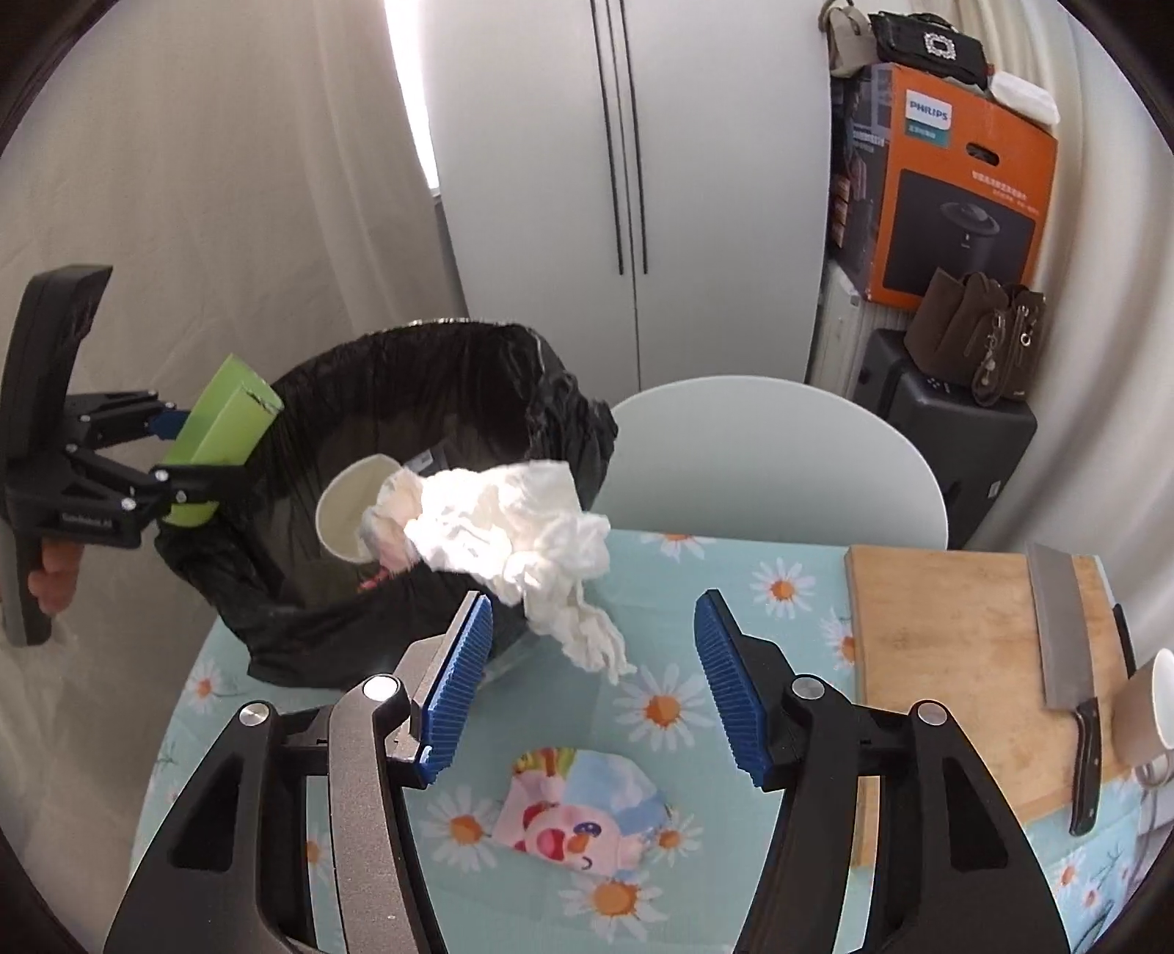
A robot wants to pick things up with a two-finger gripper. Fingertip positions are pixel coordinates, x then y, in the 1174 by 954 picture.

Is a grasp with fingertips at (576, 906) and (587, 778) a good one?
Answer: No

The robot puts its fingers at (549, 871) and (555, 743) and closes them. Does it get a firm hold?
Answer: Yes

